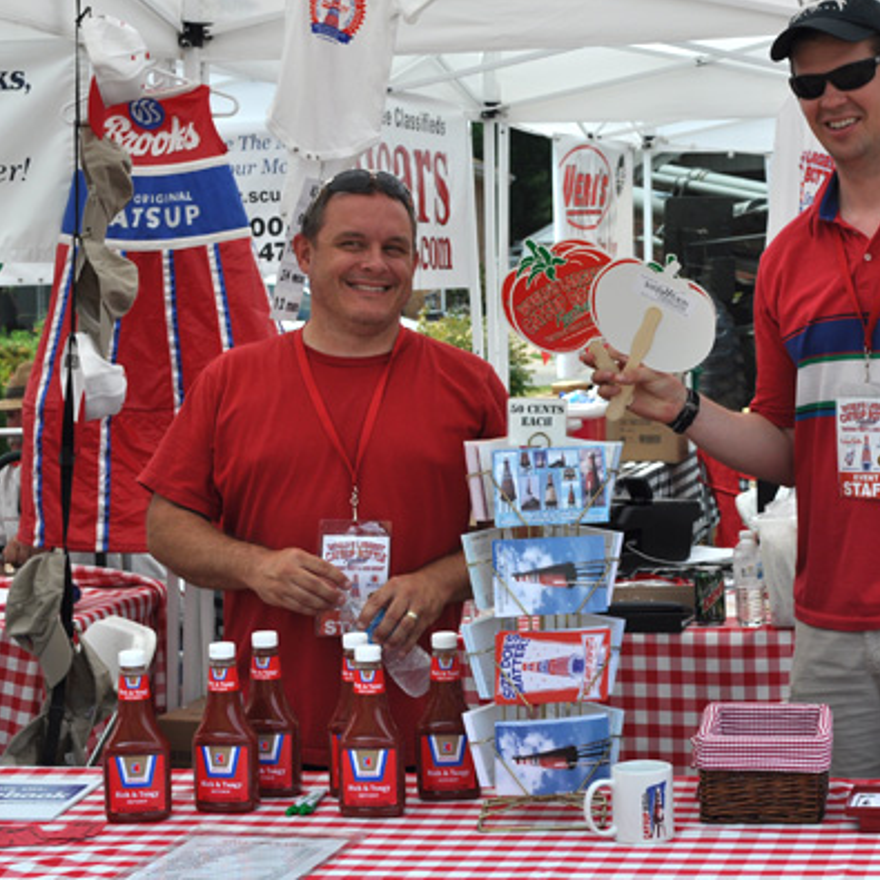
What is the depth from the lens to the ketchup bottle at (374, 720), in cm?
206.8
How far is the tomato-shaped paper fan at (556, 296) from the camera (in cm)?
243.6
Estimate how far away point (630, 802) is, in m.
1.949
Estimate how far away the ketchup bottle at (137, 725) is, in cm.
208.0
